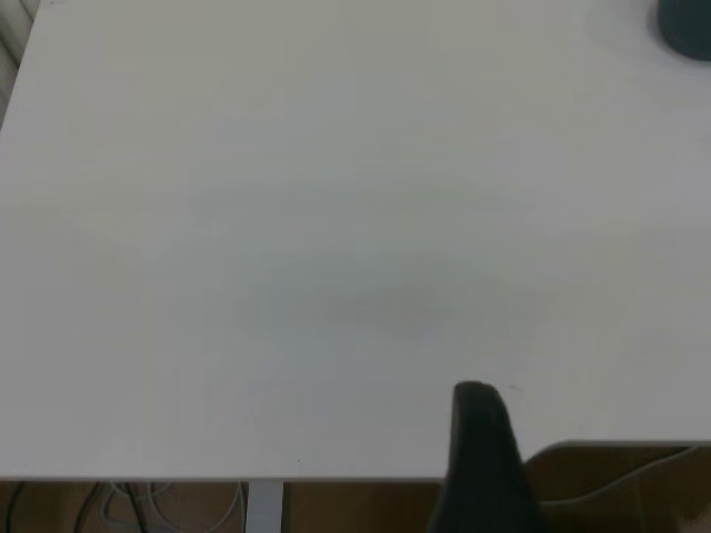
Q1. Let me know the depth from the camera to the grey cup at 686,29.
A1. The grey cup at 686,29 sits about 58.9 centimetres away.

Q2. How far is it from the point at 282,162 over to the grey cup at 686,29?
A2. That's roughly 36.4 centimetres.

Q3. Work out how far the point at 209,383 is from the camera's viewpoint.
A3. It's about 49.5 centimetres away.

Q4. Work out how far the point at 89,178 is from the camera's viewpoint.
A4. It's 57.3 centimetres away.

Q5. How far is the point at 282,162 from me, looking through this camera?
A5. 57.1 centimetres.

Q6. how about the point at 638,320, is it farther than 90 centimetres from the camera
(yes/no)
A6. no

